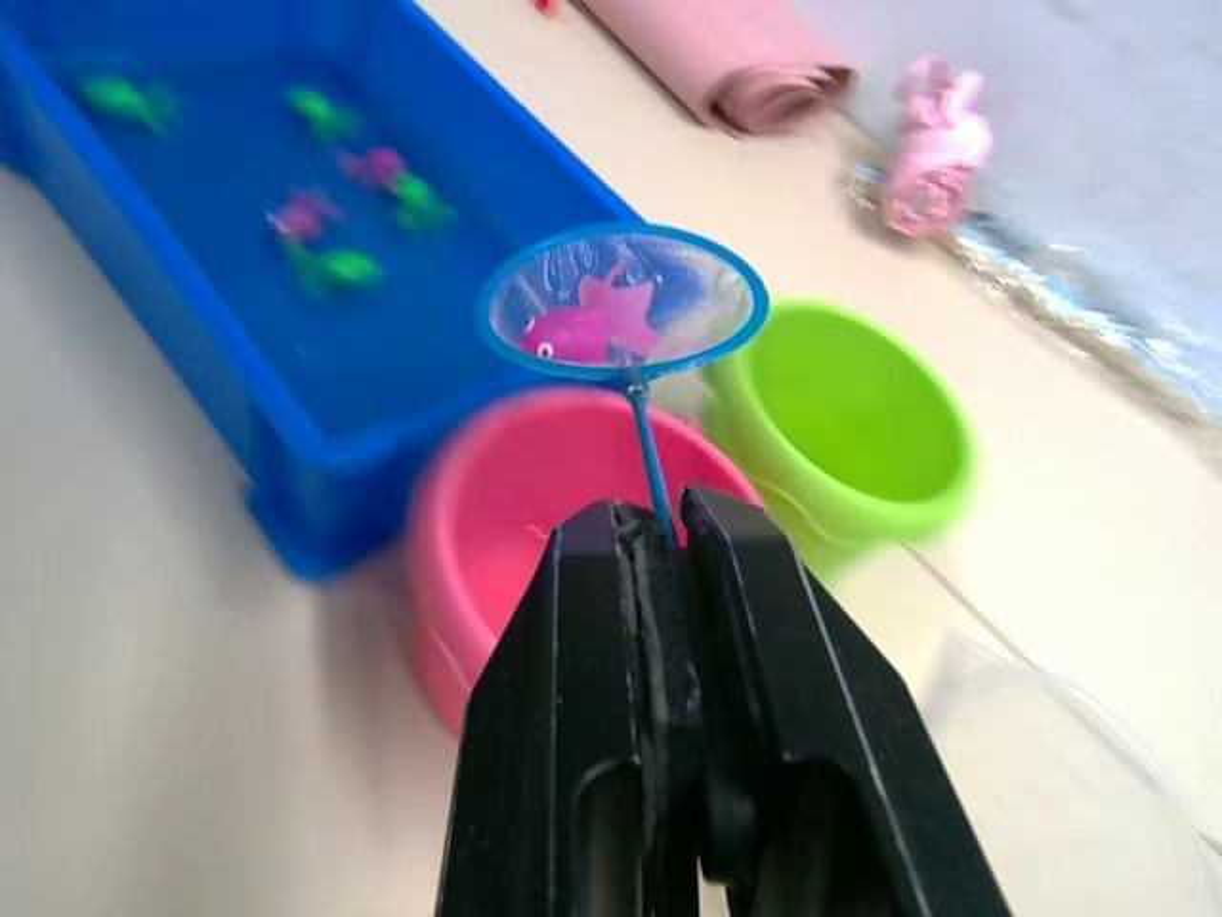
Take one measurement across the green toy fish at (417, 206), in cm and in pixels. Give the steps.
Real span ≈ 3.2 cm
Edges: (394, 180), (437, 227)
Span in pixels = √((437 − 394)² + (227 − 180)²) = 64 px
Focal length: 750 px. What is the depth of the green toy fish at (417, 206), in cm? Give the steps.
Depth = focal length × real span / span in pixels = 750 × 3.2 / 64 = 37.5 cm
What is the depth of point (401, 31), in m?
0.372
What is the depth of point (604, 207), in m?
0.331
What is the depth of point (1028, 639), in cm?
38.3
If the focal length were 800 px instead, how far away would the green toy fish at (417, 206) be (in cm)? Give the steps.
Depth = focal length × real span / span in pixels = 800 × 3.2 / 64 = 40.0 cm
